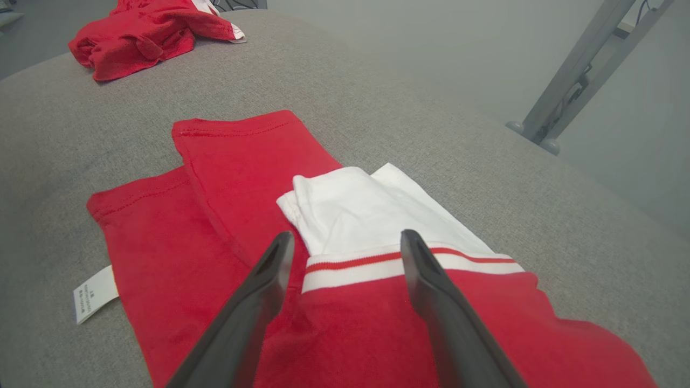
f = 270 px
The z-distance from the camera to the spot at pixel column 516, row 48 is 47 centimetres.
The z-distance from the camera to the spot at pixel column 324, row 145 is 24 centimetres.
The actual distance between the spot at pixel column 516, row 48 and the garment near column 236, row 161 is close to 55 centimetres.
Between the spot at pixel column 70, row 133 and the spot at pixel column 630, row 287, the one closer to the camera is the spot at pixel column 630, row 287.
